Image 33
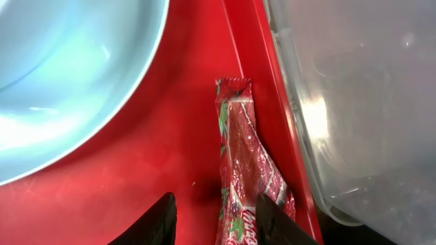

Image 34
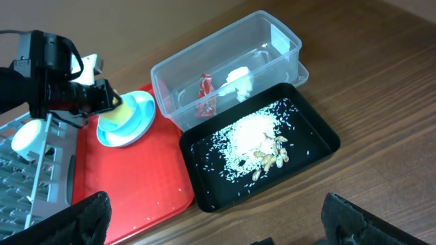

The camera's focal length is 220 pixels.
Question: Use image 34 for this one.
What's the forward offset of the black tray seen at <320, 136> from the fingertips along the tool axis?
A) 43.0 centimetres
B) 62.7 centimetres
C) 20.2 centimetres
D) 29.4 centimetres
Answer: D) 29.4 centimetres

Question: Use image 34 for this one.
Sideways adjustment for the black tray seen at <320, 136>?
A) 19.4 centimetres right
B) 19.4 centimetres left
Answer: A) 19.4 centimetres right

